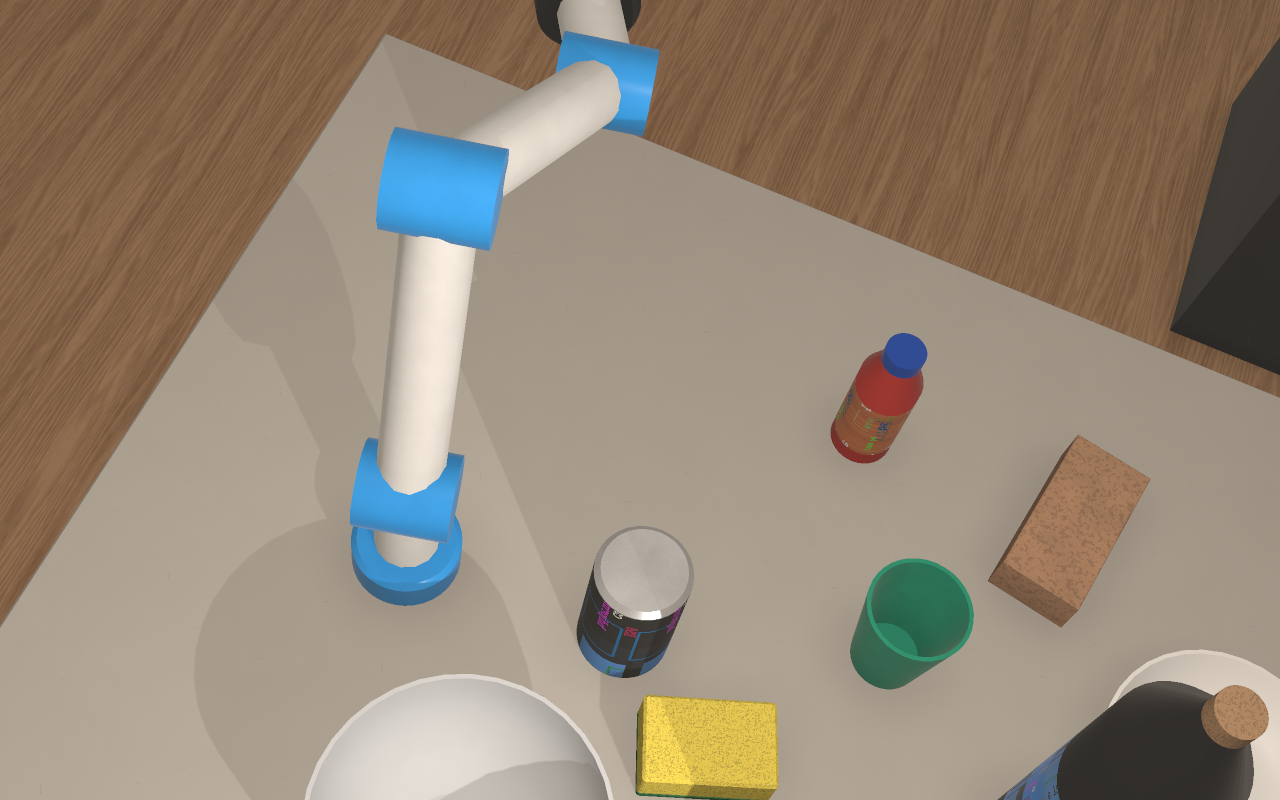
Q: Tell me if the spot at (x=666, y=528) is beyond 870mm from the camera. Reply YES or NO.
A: YES
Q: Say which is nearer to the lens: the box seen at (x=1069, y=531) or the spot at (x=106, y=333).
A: the box seen at (x=1069, y=531)
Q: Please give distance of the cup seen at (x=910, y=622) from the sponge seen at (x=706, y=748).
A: around 188mm
